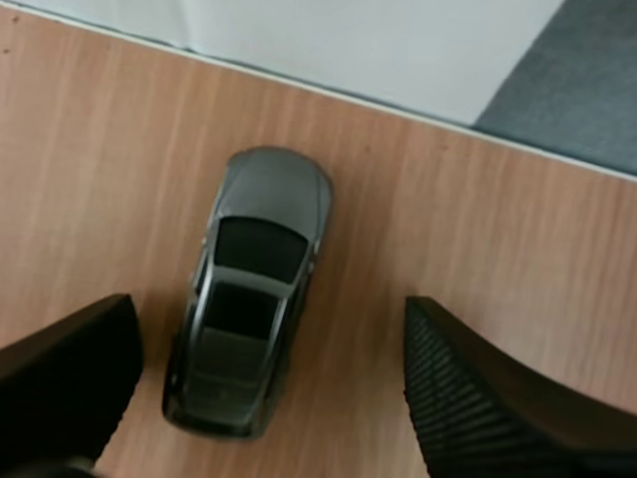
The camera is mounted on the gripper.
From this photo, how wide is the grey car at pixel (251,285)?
Roughly 24 mm
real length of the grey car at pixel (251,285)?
Roughly 62 mm
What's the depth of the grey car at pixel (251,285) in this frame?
Roughly 99 mm
